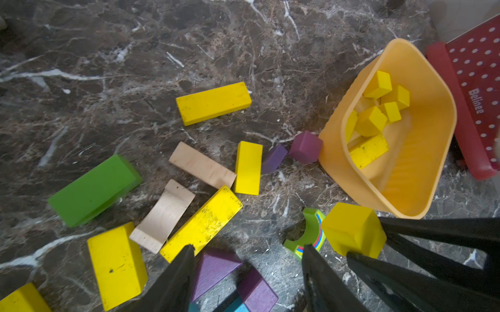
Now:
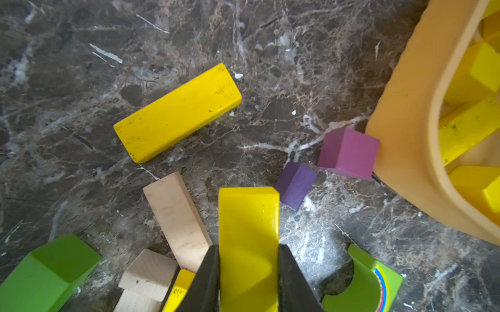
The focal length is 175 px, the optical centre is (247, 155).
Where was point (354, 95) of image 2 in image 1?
[312, 119]
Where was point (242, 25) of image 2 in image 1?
[255, 66]
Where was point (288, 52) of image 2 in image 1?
[278, 87]
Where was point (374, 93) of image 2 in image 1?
[323, 121]
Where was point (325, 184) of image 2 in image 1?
[292, 166]
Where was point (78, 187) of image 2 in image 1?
[138, 131]
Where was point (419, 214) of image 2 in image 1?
[346, 198]
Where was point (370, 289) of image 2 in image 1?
[313, 231]
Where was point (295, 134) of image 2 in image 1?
[278, 132]
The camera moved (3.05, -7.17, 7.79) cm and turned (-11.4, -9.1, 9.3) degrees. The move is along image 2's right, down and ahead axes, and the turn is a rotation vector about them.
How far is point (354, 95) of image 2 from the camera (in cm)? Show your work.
In image 1: (312, 119)
Lens distortion: small
With the camera's turn undone = (312, 119) rotated by (11.4, 9.1, -9.3) degrees = (341, 62)
Disparity in y = 62 - 95 = -33 px
Pixels from centre = 62 - 155 = -93 px
Depth = (focal length * move down - pixels from centre * move ahead) / disparity = (175 * (-7.17) - (-93) * 7.79) / (-33) = (-1254.75 - (-724.47)) / (-33) = -530.28 / (-33) = 16.1 cm
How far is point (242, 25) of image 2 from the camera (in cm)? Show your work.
In image 1: (255, 66)
Lens distortion: small, but non-square pixels can throw off triangulation
Depth by eye ~ 15.0 cm
